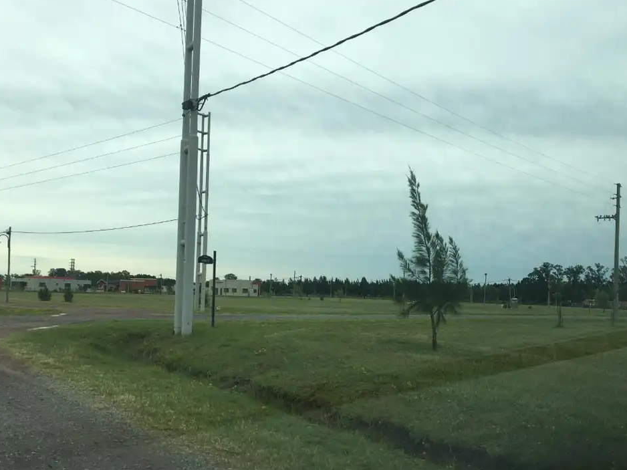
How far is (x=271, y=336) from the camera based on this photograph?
1857 centimetres

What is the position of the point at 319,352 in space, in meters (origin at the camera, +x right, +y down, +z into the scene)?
(0.14, 2.64, 15.09)

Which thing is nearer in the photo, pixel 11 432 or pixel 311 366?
pixel 11 432

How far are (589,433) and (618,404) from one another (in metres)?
1.48

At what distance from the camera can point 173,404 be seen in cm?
1100

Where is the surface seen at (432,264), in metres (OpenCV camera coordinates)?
(3.00, 0.74, 16.89)

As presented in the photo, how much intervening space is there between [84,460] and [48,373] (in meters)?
7.21

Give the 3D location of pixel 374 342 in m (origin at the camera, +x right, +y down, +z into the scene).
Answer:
(1.53, 2.70, 16.86)

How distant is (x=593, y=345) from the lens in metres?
14.4

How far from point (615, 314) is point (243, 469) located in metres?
11.5

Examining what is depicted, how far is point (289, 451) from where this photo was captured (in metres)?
8.17

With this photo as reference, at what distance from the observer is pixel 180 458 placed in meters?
7.81

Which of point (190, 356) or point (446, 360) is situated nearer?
point (446, 360)

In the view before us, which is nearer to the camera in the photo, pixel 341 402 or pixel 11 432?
pixel 11 432

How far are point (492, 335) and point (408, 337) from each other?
2245 millimetres

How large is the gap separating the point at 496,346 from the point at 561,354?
1817 mm

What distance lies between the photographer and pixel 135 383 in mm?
13124

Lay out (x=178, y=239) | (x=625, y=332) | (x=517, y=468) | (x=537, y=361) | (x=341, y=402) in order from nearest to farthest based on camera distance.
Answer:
(x=517, y=468), (x=341, y=402), (x=537, y=361), (x=625, y=332), (x=178, y=239)

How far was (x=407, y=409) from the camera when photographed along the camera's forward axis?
9.74 m

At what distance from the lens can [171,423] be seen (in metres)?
9.60

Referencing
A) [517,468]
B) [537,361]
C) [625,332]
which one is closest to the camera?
[517,468]

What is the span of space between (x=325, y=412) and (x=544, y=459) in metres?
3.95

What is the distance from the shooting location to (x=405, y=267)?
56.1ft
